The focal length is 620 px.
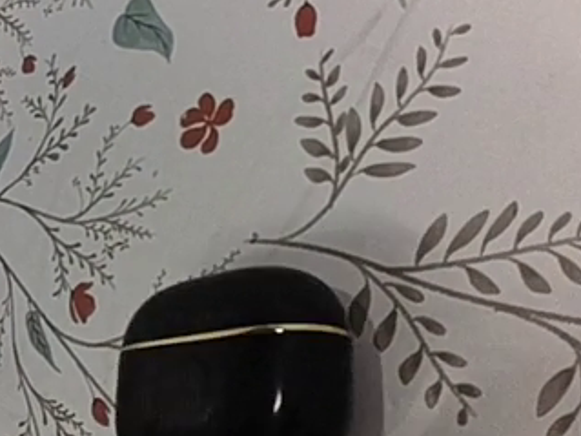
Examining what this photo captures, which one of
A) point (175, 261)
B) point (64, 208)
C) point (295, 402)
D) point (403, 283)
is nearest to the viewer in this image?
point (295, 402)

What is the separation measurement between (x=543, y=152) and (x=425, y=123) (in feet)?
0.09

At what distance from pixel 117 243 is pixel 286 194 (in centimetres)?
5.2

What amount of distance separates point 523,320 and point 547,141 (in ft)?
0.11

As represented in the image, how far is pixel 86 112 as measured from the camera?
0.18m

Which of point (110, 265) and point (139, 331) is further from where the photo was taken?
point (110, 265)

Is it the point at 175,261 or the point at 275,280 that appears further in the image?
the point at 175,261

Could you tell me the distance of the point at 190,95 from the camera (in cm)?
16.2

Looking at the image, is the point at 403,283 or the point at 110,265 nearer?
the point at 403,283

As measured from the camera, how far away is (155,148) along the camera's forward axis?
164 millimetres

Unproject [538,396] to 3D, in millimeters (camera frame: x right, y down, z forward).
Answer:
(46, 32, 105)

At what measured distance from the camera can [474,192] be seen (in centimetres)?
11.9

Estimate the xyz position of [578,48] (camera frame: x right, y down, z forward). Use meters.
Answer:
(0.059, -0.033, 0.114)

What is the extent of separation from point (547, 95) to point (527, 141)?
0.40 inches

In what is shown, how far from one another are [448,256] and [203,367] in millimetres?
51

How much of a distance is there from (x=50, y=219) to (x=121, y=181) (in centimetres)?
3.1

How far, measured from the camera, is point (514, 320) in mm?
110

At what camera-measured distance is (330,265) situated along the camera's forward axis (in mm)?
131

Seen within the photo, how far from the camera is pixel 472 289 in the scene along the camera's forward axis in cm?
11.5

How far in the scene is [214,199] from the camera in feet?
0.49

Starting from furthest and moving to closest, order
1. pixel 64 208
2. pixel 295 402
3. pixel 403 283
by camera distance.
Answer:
pixel 64 208 > pixel 403 283 > pixel 295 402

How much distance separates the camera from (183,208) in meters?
0.15

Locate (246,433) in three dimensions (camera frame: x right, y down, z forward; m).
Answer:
(-0.007, 0.037, 0.102)
